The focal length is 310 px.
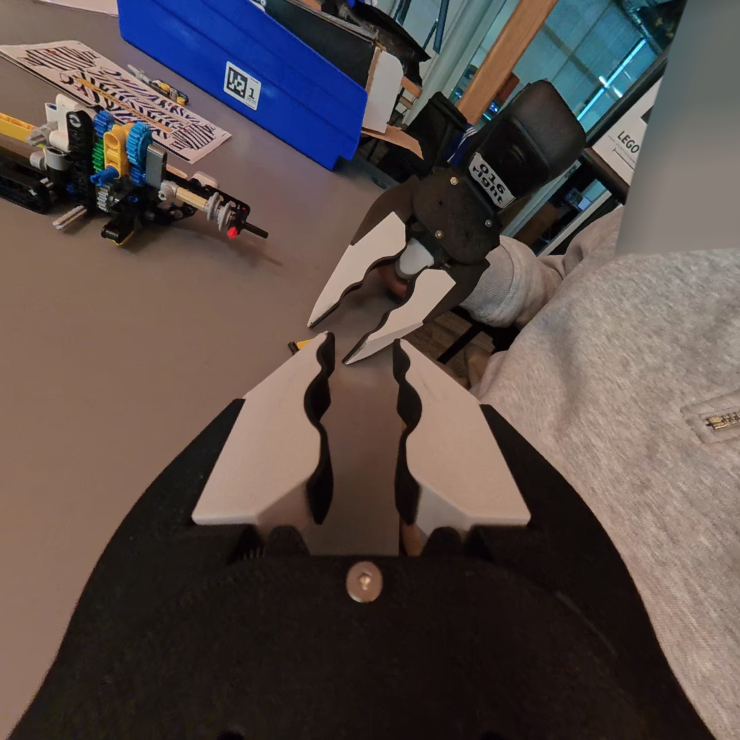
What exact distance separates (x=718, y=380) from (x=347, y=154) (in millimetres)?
453

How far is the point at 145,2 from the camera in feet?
1.08

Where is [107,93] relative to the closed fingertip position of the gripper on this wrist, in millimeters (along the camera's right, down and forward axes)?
(-236, -235, 126)

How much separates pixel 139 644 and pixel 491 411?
0.285 ft

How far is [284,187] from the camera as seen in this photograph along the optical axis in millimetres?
348

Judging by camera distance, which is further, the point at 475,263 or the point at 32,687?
the point at 475,263

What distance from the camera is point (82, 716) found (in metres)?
0.04

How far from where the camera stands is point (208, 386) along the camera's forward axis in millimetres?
168

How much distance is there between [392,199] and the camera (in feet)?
0.73

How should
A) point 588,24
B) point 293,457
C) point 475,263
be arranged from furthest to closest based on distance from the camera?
point 588,24 > point 475,263 > point 293,457

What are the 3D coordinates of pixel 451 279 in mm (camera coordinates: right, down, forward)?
(62, -68, 234)

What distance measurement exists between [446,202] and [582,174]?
429.2 centimetres

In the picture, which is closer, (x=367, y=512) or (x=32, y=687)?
(x=32, y=687)

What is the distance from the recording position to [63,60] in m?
0.27

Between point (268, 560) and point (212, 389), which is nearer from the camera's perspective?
point (268, 560)

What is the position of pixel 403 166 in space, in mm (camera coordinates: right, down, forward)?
(213, -1302, 1985)

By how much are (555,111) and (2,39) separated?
41.9 cm

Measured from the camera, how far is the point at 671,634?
0.13m

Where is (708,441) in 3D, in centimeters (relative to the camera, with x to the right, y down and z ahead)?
(17.1, 3.6, 15.7)

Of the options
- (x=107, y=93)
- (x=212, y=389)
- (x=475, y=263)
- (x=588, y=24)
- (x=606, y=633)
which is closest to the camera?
(x=606, y=633)

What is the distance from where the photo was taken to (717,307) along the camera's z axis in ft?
0.58

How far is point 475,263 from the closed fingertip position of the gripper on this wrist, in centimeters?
13.2

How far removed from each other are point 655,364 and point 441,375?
6.79 inches

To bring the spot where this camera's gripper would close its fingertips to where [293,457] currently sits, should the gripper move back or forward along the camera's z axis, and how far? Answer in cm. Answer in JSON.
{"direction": "back", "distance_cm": 7.7}

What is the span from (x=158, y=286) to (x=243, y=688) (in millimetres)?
207

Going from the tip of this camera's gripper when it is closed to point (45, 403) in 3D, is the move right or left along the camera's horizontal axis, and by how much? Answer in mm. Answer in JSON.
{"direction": "left", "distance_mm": 134}

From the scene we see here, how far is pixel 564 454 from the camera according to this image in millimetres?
193
